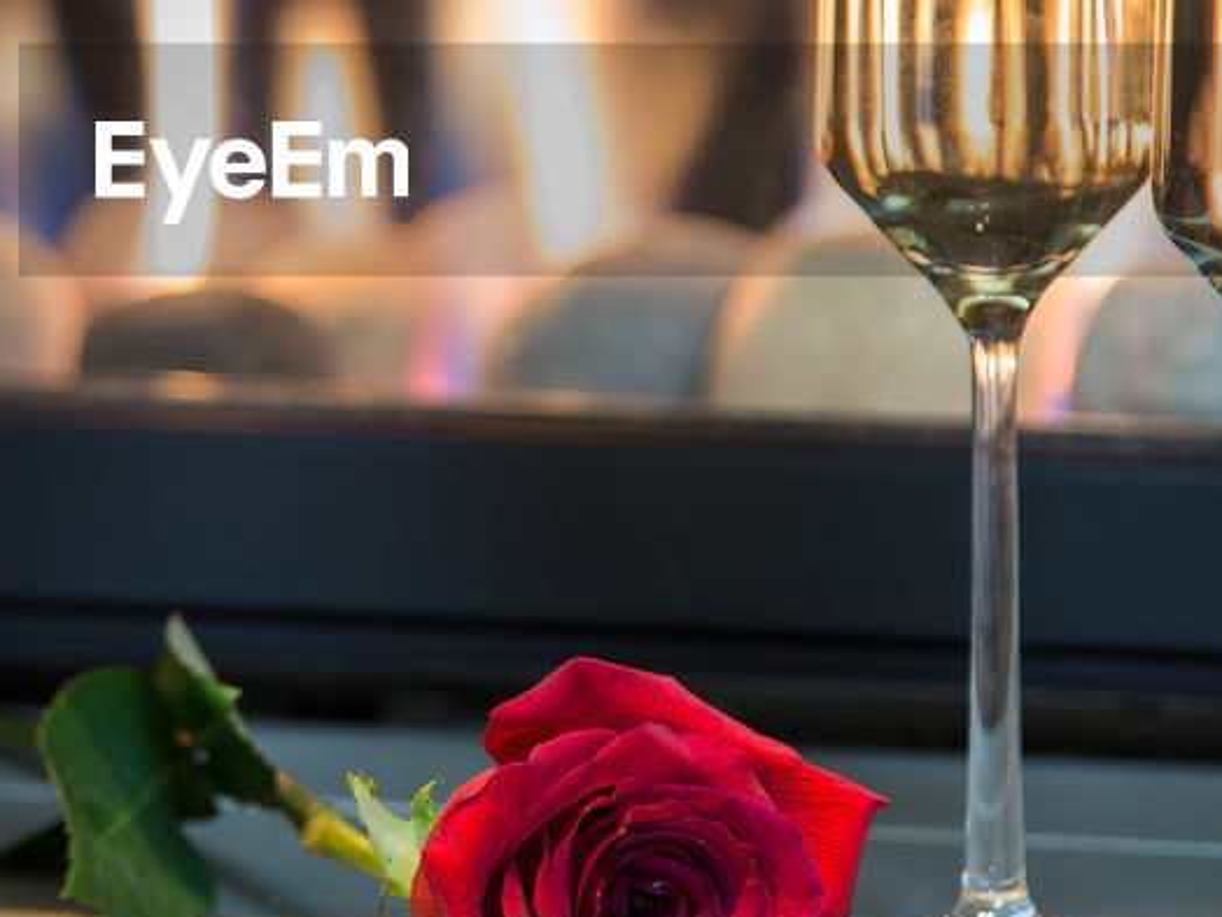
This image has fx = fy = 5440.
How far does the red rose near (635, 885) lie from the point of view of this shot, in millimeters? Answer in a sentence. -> The red rose near (635, 885) appears at a camera distance of 776 millimeters.
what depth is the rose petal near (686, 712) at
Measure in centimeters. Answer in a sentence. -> The distance between the lens and the rose petal near (686, 712) is 78.7 centimeters.
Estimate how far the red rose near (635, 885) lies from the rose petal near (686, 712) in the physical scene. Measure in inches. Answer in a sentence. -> The distance from the rose petal near (686, 712) to the red rose near (635, 885) is 1.1 inches.
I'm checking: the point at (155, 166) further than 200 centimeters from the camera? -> No
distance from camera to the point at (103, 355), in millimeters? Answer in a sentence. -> Looking through the camera, the point at (103, 355) is about 1017 millimeters away.
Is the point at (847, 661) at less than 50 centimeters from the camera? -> No
